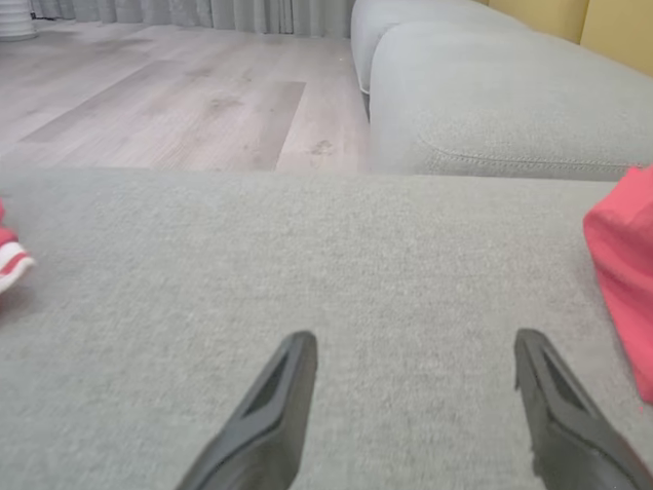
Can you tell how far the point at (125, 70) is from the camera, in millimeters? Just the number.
2411
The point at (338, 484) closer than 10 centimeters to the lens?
no
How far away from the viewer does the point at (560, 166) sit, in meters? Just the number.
0.557
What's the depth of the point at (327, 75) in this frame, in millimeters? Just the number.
2438
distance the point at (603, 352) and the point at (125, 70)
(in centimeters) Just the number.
254.2
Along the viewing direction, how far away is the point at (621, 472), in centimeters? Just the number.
6.3
